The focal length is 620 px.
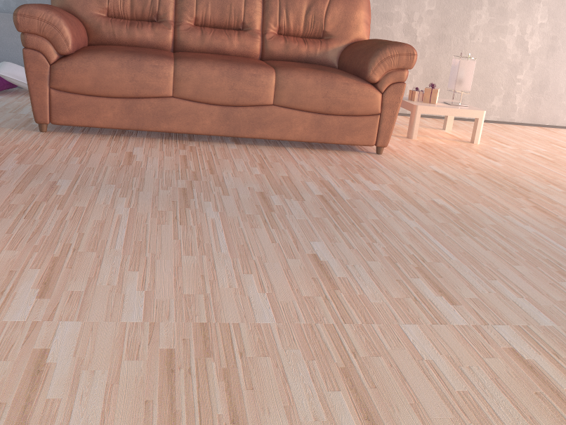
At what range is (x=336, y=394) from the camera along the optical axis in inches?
51.2

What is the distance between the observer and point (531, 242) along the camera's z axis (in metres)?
2.42

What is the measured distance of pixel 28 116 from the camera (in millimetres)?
3736

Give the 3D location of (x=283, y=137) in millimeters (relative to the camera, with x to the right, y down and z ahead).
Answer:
(2, -433, 3593)

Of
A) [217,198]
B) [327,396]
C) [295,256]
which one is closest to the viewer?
[327,396]

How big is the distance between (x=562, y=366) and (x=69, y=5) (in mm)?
3455

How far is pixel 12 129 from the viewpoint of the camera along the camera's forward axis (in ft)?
11.0

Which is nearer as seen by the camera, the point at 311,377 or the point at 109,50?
the point at 311,377

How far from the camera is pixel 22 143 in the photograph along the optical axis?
3089mm

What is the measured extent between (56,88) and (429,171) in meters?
2.05

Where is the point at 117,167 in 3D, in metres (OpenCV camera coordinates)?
(-0.75, -0.20, 2.85)

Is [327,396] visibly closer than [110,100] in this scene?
Yes

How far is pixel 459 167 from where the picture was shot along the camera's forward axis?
3636 mm

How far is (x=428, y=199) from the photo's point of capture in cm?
288

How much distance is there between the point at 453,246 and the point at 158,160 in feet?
4.93

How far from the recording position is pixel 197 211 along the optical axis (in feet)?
7.77

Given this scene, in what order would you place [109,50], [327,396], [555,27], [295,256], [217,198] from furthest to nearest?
[555,27], [109,50], [217,198], [295,256], [327,396]

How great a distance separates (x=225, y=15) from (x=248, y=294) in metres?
2.73

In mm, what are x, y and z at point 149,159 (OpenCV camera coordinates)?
(-653, -257, 3045)

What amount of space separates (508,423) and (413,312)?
1.59ft

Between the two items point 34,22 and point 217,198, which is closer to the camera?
point 217,198

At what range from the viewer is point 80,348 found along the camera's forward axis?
53.8 inches

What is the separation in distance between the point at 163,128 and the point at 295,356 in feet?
7.51
